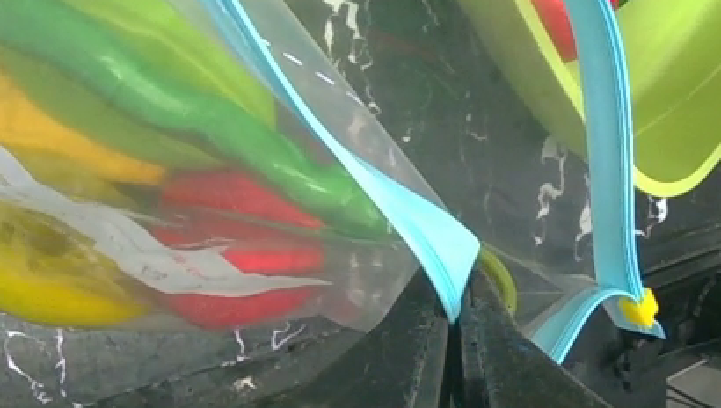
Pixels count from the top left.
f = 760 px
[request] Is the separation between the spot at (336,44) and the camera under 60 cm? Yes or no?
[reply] Yes.
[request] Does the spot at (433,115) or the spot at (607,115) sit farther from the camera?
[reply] The spot at (433,115).
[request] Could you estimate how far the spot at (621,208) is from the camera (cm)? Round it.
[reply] 20 cm.
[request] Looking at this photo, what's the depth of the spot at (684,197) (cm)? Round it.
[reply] 55 cm.
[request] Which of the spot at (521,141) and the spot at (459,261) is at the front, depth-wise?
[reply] The spot at (459,261).
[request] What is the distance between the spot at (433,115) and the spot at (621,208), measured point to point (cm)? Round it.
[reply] 23 cm.
